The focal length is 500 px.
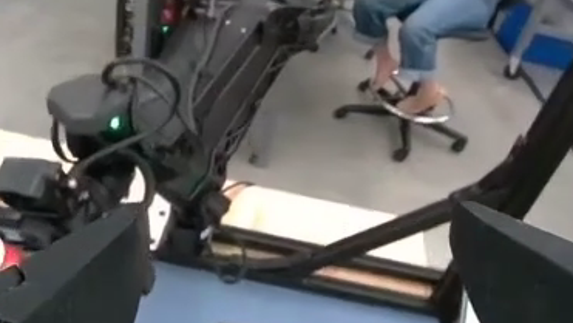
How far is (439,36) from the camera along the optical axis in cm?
215.6

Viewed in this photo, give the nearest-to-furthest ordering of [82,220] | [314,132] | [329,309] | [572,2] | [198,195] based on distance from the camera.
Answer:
1. [82,220]
2. [198,195]
3. [329,309]
4. [314,132]
5. [572,2]

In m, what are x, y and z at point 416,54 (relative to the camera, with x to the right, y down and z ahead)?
(0.552, -0.459, 2.166)

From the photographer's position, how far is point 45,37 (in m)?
2.710

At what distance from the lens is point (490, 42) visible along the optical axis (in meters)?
4.043

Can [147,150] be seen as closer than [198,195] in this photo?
Yes

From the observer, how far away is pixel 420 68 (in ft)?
7.240

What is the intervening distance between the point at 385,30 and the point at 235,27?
200.6 cm

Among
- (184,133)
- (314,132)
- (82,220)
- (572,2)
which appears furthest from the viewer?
(572,2)

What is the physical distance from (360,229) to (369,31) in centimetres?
180.9

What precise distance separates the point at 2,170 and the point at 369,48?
3.217 meters

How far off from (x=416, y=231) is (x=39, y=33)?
2.726 metres

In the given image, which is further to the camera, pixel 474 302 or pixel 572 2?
pixel 572 2

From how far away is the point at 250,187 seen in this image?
2.736 feet

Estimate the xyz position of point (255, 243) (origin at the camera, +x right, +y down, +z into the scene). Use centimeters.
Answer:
(-4.7, 11.8, 73.2)

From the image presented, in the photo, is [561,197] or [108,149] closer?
[108,149]

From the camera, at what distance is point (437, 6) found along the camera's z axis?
6.913 feet

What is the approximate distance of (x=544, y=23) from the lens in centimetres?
332.0

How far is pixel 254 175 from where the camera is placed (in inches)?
82.81

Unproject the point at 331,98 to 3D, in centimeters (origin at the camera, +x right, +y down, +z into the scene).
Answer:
(24.1, -35.2, 277.9)

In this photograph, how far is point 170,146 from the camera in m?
0.485

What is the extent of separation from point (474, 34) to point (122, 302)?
2377mm

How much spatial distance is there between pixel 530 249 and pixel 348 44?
3466mm
